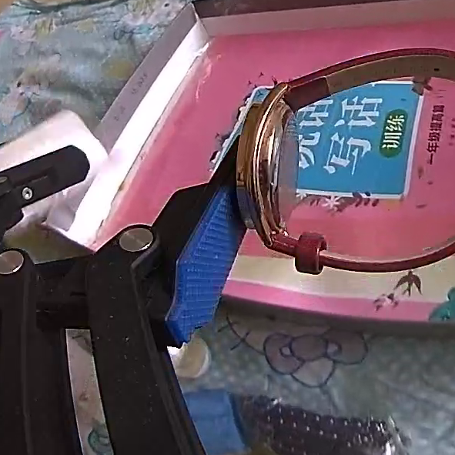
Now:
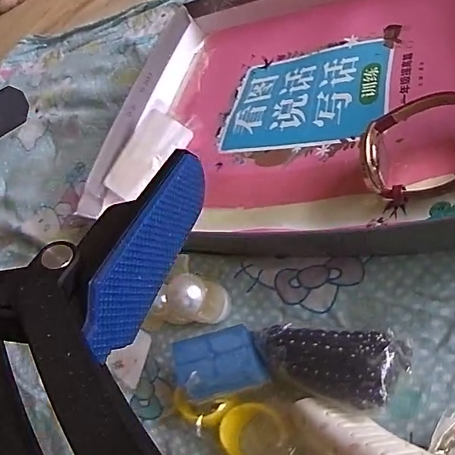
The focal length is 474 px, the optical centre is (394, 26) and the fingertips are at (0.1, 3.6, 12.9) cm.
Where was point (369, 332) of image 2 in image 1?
[368, 420]
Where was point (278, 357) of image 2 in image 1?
[263, 433]
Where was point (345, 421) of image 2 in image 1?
out of view
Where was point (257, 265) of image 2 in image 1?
[245, 324]
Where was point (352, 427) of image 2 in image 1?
out of view
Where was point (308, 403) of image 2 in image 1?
out of view
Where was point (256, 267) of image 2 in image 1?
[244, 326]
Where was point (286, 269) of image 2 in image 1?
[278, 334]
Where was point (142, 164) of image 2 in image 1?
[123, 175]
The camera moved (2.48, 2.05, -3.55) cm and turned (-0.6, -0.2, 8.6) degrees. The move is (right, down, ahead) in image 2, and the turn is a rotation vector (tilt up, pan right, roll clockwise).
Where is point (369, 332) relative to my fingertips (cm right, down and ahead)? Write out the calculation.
Match in image 1: (368, 420)
Lens distortion: too large to triangulate
Depth ~ 17.7 cm
Right of the camera ~ -1.1 cm
Down from the camera ~ 13.5 cm
From the fingertips = (right, down, depth) - fingertips = (-1.1, 13.5, 17.7) - (0.1, 3.6, 12.9) = (-1.2, 9.9, 4.8) cm
Between the fingers? no
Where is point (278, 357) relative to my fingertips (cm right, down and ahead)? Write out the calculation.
Match in image 1: (263, 433)
Lens distortion: too large to triangulate
Depth ~ 16.9 cm
Right of the camera ~ -5.2 cm
Down from the camera ~ 14.8 cm
From the fingertips = (right, down, depth) - fingertips = (-5.2, 14.8, 16.9) - (0.1, 3.6, 12.9) = (-5.3, 11.2, 4.0) cm
Between the fingers? no
